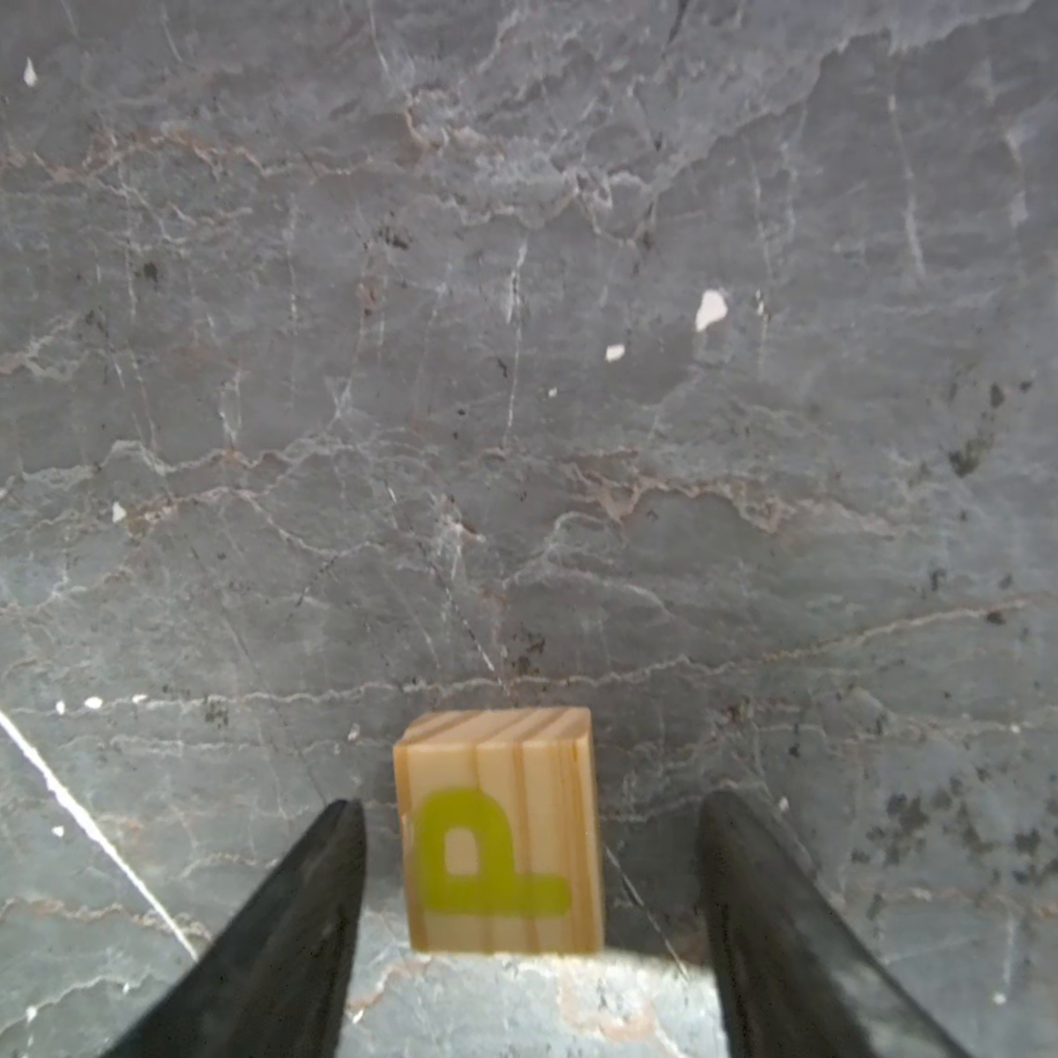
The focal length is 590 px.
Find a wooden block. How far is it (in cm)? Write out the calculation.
Position in the image: (493, 769)
Edges: (402, 839), (597, 827)
Size in the image = √((597 − 402)² + (839 − 827)²) = 195 px
Real size ≈ 2.9 cm
Depth = focal length × real size ÷ size in the image = 590 × 2.9 ÷ 195 = 8.8 cm
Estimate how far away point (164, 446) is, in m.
0.109
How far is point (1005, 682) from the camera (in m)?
0.091
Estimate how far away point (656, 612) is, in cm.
9.7
